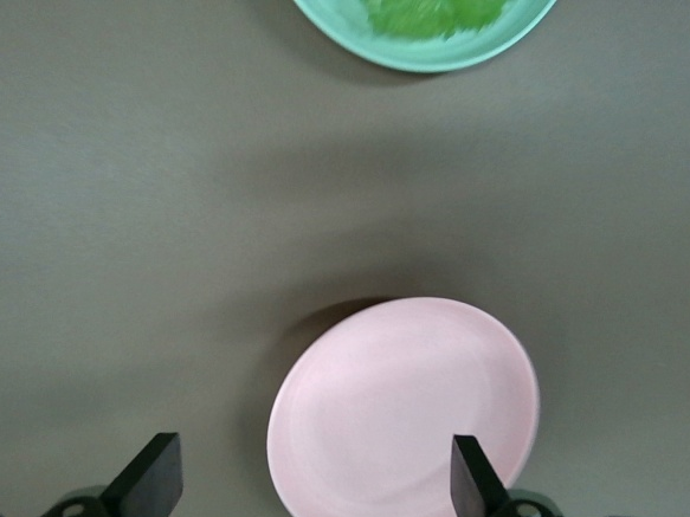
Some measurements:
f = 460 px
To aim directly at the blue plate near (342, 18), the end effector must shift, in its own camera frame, up.
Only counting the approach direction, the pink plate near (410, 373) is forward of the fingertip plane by 17.5 cm.
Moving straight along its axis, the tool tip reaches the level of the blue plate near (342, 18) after 12.6 cm.
